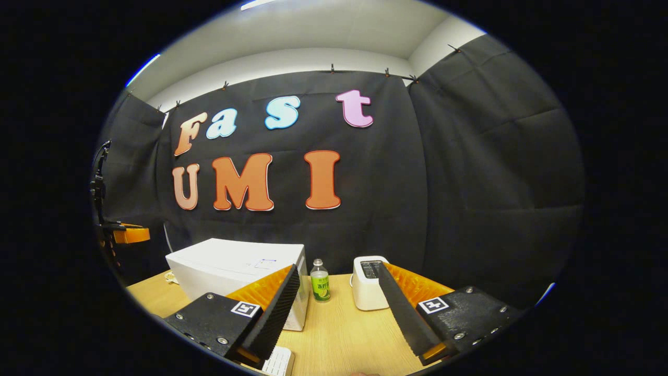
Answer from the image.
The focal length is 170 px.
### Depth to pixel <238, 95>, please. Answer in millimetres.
~734 mm

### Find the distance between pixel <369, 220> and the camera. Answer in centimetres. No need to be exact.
~77 cm

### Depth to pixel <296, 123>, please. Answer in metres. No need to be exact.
~0.76 m

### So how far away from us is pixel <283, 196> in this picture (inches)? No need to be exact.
~30 in

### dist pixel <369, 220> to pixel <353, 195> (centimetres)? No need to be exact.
~16 cm

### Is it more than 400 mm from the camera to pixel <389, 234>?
yes

